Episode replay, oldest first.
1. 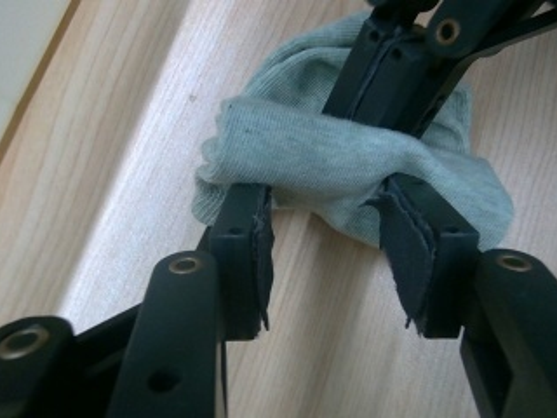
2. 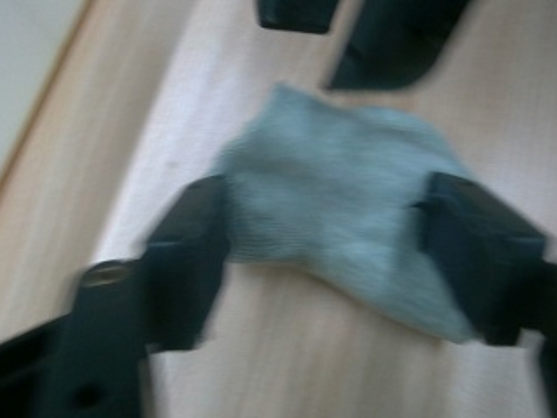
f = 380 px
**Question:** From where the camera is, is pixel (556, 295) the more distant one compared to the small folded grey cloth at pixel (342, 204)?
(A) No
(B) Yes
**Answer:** (A) No

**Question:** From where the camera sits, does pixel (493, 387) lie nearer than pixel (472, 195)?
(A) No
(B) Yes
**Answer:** (A) No

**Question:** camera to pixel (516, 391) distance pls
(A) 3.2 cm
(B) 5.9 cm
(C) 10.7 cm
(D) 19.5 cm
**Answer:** (C) 10.7 cm

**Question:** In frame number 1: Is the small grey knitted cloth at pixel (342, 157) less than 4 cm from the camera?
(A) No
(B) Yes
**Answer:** (A) No

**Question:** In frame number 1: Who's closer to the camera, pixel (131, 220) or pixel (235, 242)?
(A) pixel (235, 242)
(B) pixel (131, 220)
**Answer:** (A) pixel (235, 242)

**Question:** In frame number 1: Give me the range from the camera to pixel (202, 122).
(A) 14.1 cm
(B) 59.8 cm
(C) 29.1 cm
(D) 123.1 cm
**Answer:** (A) 14.1 cm

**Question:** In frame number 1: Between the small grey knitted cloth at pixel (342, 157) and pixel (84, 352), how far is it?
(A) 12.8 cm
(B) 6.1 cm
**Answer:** (B) 6.1 cm

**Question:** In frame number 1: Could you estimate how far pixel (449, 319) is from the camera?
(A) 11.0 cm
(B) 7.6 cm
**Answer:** (B) 7.6 cm

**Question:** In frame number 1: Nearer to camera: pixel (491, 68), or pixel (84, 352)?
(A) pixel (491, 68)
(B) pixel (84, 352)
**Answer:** (B) pixel (84, 352)

